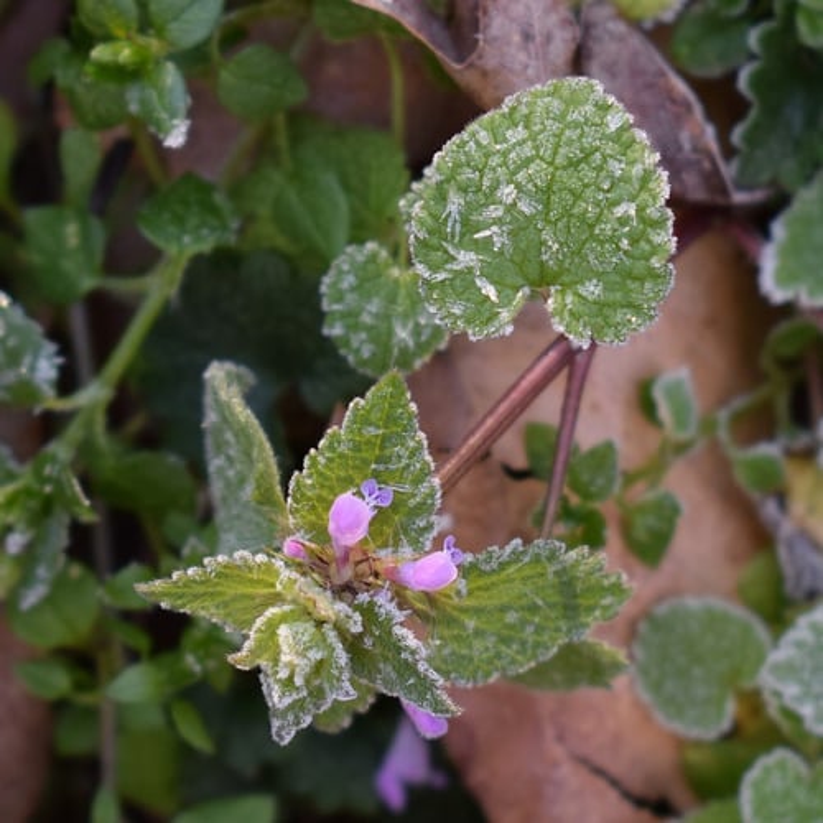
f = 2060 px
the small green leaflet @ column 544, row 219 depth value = 0.143 metres
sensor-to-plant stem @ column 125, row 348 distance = 0.174 metres
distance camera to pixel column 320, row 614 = 0.137 metres
